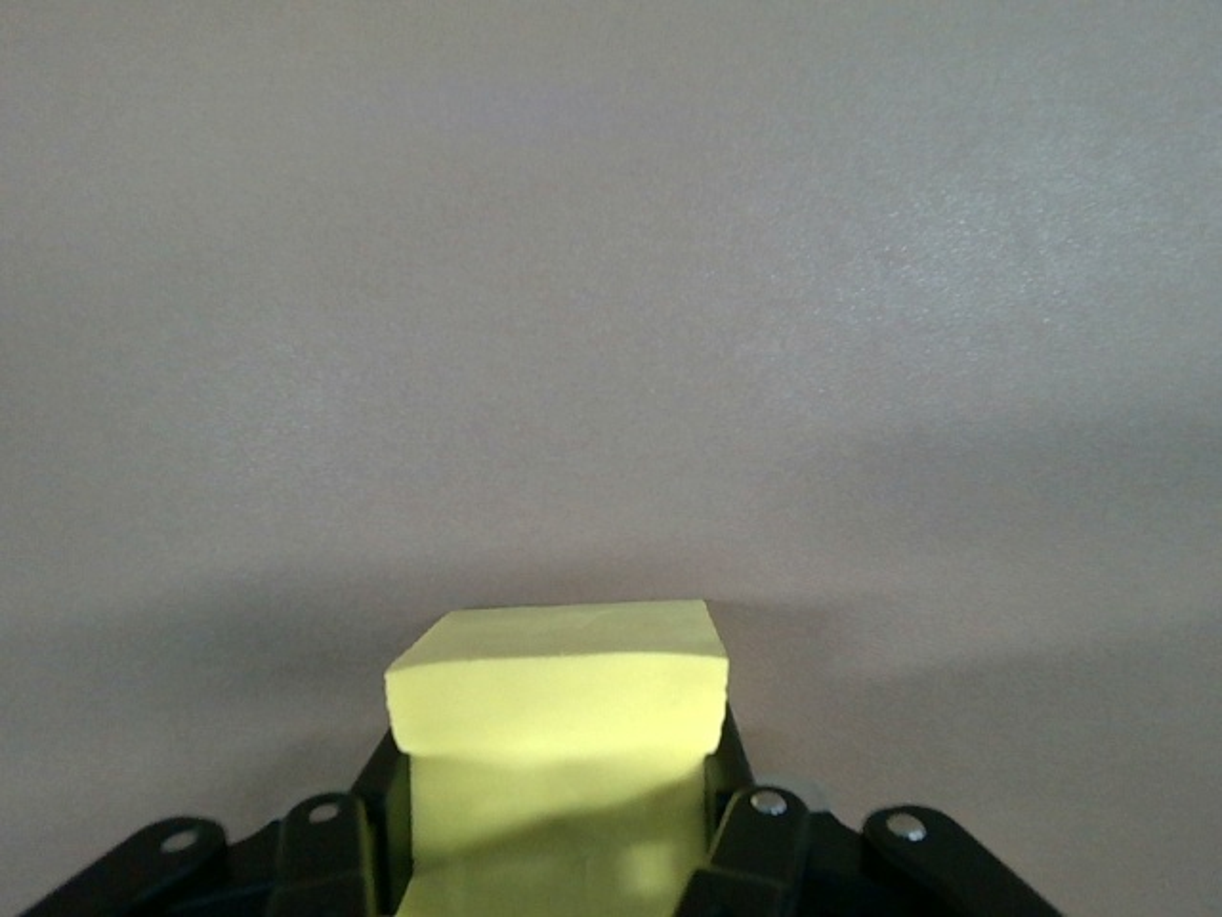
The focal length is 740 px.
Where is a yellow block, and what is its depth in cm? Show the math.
Location: (558, 730)
Opposite edges: (413, 759), (701, 759)
Apparent size = 701 - 413 = 288 px
Actual size ≈ 5.2 cm
Distance from the camera = focal length * actual size / apparent size = 740 * 5.2 / 288 = 13.4 cm
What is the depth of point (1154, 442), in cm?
17.9
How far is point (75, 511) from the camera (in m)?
0.198
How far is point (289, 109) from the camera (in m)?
0.191
